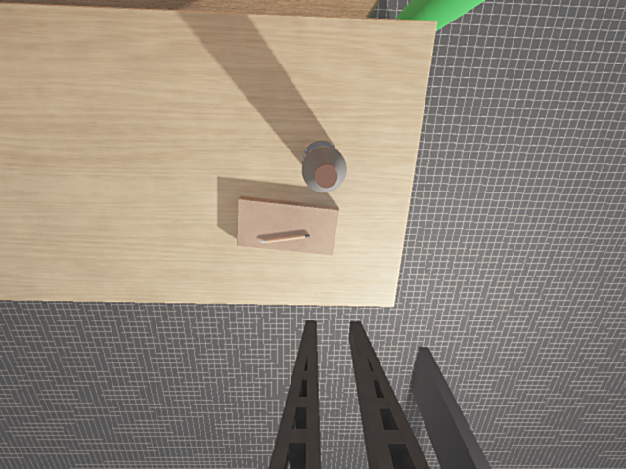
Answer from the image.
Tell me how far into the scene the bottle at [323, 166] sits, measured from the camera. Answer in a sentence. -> The bottle at [323, 166] is at a depth of 38.7cm.
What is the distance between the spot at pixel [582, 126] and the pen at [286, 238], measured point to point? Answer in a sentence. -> Measured point to point, the spot at pixel [582, 126] and the pen at [286, 238] are 142.2cm apart.
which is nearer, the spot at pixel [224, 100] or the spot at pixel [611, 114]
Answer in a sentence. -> For the spot at pixel [224, 100] versus the spot at pixel [611, 114], closer to the camera is the spot at pixel [224, 100].
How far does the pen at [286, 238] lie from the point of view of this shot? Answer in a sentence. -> In this image, the depth of the pen at [286, 238] is roughly 55.6cm.
